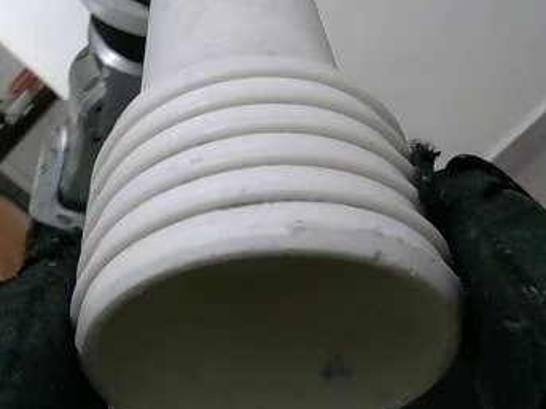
Input: Estimate how far from the lens the spot at column 169, row 393 is.
(A) 6.1 inches
(B) 3.4 inches
(C) 10.8 inches
(D) 1.9 inches
Output: (B)
Input: From this vantage point, how far off is the spot at column 368, row 266?
(A) 1.8 inches
(B) 2.8 inches
(C) 1.2 inches
Output: (B)
Input: How far off is the spot at column 408, row 327 from whoever took this picture?
(A) 0.7 inches
(B) 3.2 inches
(C) 1.5 inches
Output: (B)
Input: how far away is the spot at column 231, row 113 from the camera in this shot
(A) 1.7 inches
(B) 2.9 inches
Output: (B)
Input: Work out how far the spot at column 163, row 116 is from the camera's viewpoint.
(A) 1.7 inches
(B) 3.0 inches
(C) 0.5 inches
(D) 0.9 inches
Output: (B)
Input: What's the depth to the spot at column 323, row 350?
(A) 3.3 inches
(B) 1.7 inches
Output: (A)
Input: How far does the spot at column 191, row 43 lie from the point of view of this shot?
(A) 1.8 inches
(B) 3.6 inches
(C) 5.2 inches
(D) 2.5 inches
Output: (B)
